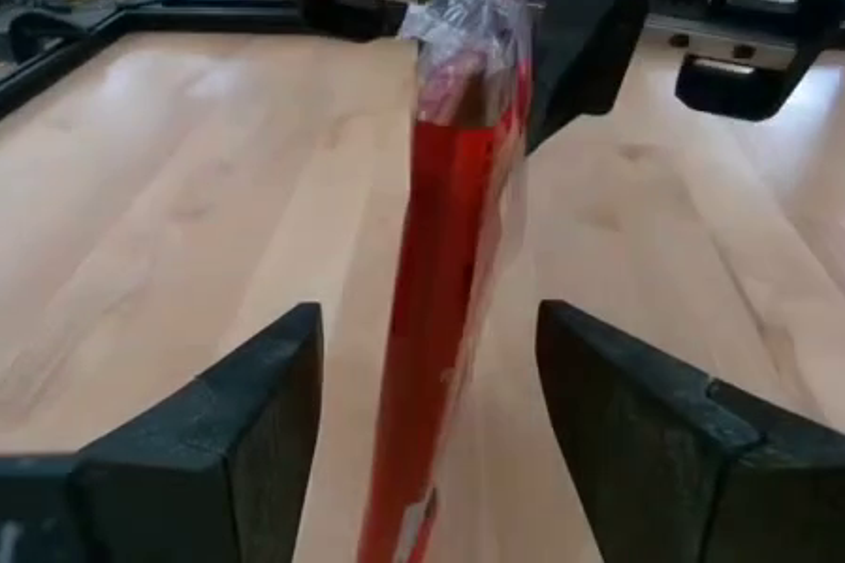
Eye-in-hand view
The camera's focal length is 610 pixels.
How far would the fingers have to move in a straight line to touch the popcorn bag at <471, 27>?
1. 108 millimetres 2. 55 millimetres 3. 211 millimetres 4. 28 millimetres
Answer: 2.
